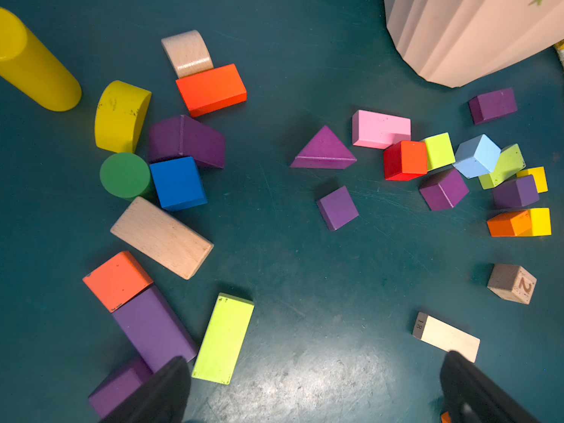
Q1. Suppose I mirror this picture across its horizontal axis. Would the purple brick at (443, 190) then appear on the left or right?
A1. right

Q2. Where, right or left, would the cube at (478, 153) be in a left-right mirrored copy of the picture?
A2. left

